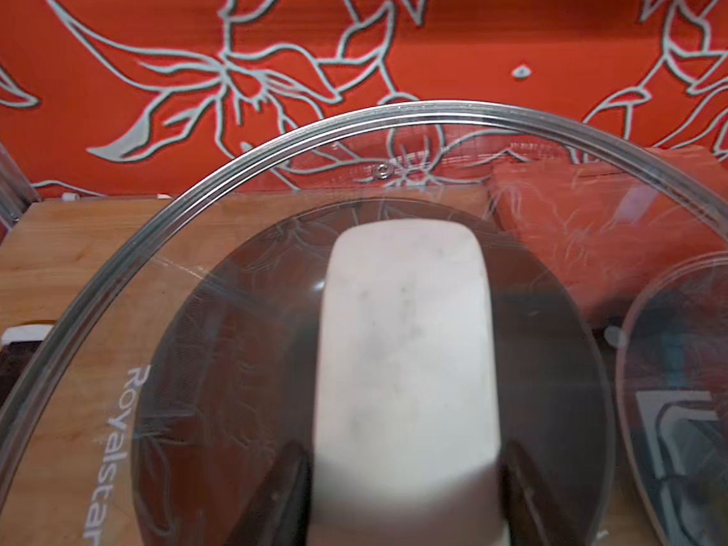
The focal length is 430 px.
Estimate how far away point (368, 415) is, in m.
0.087
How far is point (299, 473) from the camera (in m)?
0.081
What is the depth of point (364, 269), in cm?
10.3
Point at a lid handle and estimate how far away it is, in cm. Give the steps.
Position in the image: (404, 341)
Endpoints: (313, 417), (498, 417)
Size in the image = 498 - 313 = 185 px
Actual size: about 3.8 cm
Depth = focal length * actual size / size in the image = 430 * 3.8 / 185 = 8.8 cm
